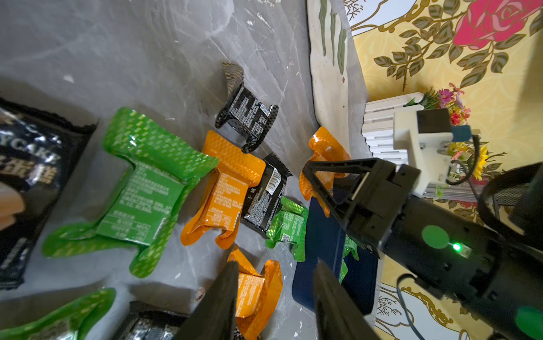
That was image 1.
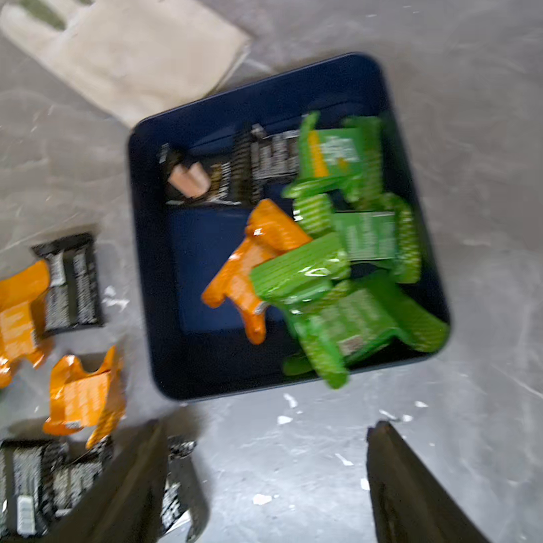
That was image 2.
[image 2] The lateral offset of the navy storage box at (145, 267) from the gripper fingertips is 81 mm to the left.
